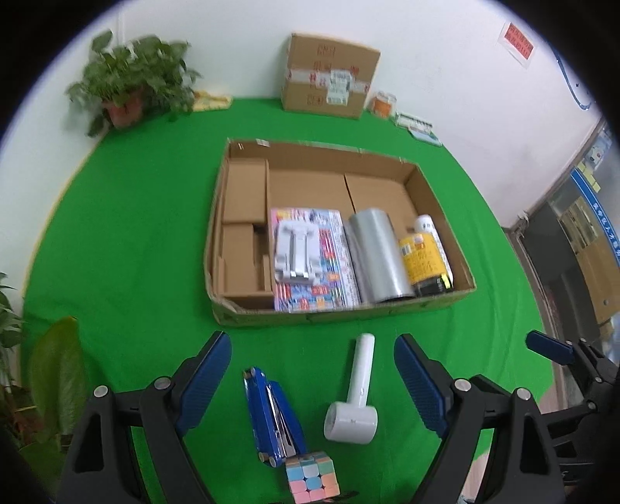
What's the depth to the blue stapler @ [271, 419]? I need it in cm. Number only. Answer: 24.4
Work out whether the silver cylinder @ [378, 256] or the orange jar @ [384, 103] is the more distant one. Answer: orange jar
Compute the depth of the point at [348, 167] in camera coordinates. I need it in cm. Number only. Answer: 50.4
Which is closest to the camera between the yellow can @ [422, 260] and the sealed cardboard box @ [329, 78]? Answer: yellow can
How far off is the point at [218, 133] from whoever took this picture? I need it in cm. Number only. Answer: 55.8
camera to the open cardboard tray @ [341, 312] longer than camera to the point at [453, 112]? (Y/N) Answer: N
